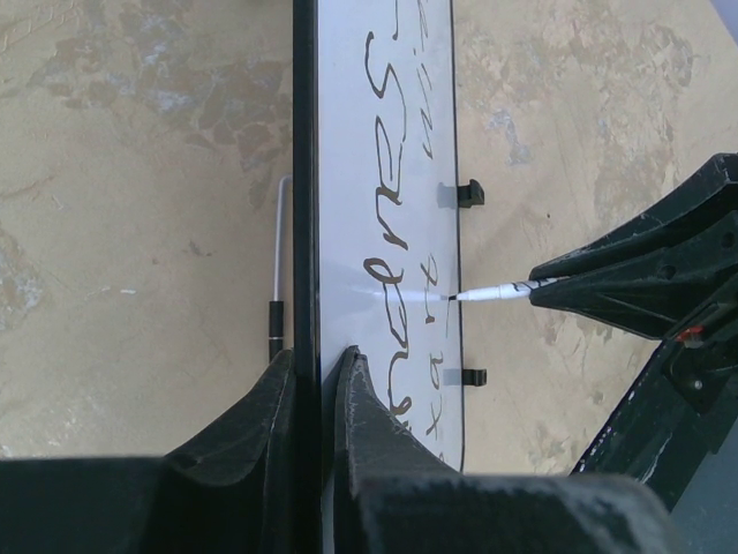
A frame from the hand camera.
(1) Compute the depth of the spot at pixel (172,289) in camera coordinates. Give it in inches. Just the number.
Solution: 13.3
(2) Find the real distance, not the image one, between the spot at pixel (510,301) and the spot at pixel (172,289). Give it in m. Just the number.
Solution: 0.286
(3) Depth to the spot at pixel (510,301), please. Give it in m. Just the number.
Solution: 0.449
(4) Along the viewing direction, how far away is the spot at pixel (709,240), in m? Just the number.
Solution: 0.243
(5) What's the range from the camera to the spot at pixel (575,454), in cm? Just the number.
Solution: 46.5
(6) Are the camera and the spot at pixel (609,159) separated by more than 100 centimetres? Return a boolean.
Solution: False
